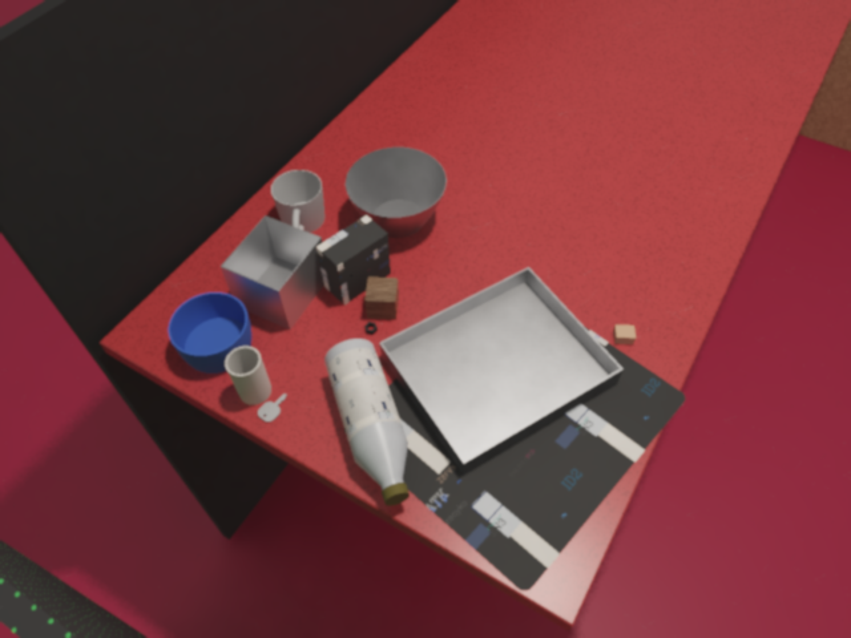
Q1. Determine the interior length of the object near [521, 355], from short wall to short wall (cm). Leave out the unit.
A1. 24.1

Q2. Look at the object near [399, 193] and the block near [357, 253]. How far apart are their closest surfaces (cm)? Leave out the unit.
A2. 1.1

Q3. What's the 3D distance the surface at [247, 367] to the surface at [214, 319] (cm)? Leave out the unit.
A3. 12.0

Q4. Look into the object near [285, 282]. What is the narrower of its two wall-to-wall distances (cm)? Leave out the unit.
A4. 9.1

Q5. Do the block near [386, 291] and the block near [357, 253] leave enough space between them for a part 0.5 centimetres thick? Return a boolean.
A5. true

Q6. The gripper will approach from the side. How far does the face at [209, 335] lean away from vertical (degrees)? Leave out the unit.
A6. 90

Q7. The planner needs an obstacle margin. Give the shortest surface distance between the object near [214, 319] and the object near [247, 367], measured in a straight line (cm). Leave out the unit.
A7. 2.3

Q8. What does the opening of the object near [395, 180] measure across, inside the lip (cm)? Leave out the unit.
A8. 14.8

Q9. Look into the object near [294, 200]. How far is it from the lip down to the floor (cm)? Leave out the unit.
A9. 6.4

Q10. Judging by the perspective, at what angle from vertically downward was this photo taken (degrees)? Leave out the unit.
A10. 36

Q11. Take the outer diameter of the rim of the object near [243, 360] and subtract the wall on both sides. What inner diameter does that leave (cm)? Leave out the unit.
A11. 3.9

